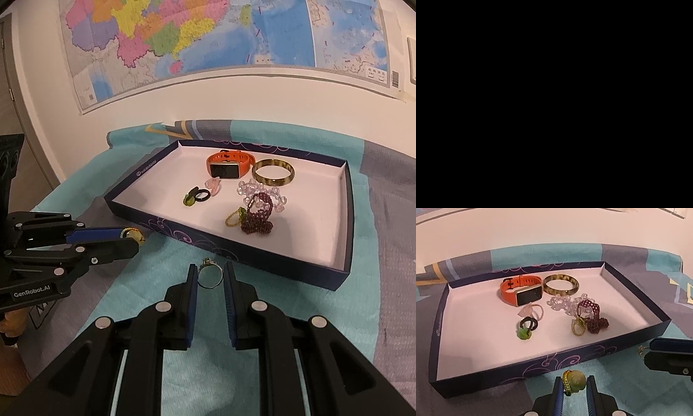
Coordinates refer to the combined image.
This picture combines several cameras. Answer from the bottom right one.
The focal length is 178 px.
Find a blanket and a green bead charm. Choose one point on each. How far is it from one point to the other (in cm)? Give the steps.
Blanket: at (490, 407), depth: about 14.4 cm
Green bead charm: at (573, 381), depth: about 12.2 cm
Gap in the image plane: about 8.5 cm
Depth gap = 14.4 - 12.2 = 2.2 cm
Total distance = sqrt(gap in the image plane^2 + depth gap^2) = sqrt(8.5^2 + 2.2^2) = 8.8 cm
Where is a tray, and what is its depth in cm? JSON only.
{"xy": [491, 378], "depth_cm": 14.6}
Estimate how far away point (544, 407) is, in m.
0.090
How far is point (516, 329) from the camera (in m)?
0.215
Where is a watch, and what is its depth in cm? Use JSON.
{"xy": [520, 290], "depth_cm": 23.0}
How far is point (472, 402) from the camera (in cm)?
14.2
